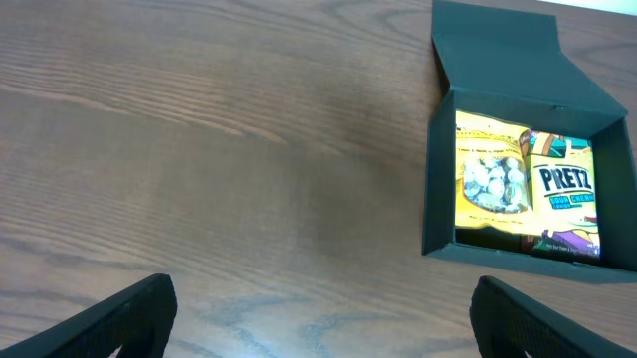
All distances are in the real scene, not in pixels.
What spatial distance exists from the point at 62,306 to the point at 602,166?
63.6 centimetres

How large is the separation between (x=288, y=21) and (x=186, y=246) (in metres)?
0.363

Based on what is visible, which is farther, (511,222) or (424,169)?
(424,169)

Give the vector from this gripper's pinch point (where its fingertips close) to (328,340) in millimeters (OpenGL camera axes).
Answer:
(9, -138, -248)

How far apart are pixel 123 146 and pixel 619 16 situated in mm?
788

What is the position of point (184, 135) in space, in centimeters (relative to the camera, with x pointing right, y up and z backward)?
(-18.0, 5.8, -42.4)

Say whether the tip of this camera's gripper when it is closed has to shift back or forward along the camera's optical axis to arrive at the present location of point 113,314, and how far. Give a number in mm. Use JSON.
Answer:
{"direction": "back", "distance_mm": 25}

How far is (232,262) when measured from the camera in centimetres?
37.0

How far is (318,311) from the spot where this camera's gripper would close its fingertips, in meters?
0.281

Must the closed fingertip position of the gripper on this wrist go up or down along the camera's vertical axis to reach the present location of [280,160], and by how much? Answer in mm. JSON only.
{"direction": "up", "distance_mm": 58}

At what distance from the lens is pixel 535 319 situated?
68mm

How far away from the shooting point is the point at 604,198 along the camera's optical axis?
1.213 feet

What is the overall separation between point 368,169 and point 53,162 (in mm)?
401

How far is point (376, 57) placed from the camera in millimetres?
481

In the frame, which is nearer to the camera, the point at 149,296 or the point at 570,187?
the point at 149,296

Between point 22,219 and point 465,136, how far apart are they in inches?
21.34

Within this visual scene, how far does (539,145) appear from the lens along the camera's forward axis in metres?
0.396

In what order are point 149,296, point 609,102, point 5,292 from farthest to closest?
point 609,102 > point 5,292 > point 149,296

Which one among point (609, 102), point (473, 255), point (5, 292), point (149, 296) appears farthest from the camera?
point (609, 102)

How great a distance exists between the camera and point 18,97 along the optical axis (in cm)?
43.8

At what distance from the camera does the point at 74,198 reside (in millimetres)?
390

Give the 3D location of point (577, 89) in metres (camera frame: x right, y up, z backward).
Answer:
(0.321, 0.113, -0.400)

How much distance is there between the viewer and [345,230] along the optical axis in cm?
38.7

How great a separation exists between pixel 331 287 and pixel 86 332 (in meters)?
0.320

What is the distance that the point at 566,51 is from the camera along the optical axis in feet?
1.635

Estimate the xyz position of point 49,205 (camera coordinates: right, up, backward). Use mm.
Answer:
(-329, -31, -386)

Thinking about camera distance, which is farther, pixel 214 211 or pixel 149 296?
pixel 214 211
